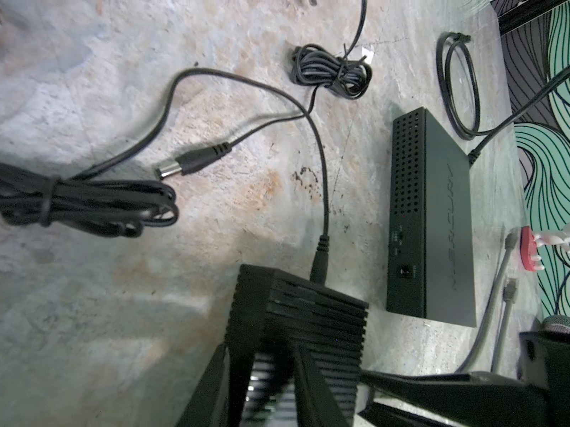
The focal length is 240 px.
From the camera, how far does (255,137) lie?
0.13 meters

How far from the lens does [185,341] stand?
0.09 metres

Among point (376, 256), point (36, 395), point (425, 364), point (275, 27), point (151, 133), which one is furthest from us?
point (425, 364)

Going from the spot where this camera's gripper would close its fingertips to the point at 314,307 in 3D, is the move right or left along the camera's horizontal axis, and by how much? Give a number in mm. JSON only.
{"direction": "right", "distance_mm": 23}

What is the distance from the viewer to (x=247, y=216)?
0.12m

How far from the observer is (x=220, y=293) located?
10.7cm

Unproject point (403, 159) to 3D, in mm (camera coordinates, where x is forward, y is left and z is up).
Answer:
(214, -98, 42)

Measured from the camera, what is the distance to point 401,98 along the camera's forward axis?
252 millimetres

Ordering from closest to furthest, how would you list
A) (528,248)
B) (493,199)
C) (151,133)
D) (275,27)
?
(151,133)
(275,27)
(493,199)
(528,248)

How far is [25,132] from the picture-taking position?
0.07 m

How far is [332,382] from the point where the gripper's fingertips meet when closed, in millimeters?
40

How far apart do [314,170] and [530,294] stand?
1.872 ft

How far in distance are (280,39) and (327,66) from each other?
0.03 meters

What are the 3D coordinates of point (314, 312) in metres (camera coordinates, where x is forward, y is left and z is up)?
(0.104, -0.012, -0.040)

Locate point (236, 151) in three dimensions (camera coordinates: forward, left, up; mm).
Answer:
(122, 26, 30)

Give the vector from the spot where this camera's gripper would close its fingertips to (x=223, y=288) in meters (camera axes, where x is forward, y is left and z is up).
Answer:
(0.016, 0.018, 0.021)

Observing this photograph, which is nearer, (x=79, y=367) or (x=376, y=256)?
(x=79, y=367)

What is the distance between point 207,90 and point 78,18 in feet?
0.17

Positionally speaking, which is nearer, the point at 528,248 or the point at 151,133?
the point at 151,133

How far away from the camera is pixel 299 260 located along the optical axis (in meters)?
0.14

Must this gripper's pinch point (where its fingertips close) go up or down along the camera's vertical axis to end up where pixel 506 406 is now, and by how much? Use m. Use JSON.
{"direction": "down", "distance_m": 0.023}

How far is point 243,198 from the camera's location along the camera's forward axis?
121mm

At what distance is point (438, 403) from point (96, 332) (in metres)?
0.15

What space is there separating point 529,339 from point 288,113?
0.524 feet

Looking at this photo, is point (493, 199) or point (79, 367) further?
point (493, 199)

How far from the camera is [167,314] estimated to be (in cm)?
9.1

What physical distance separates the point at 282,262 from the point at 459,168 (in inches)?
8.58
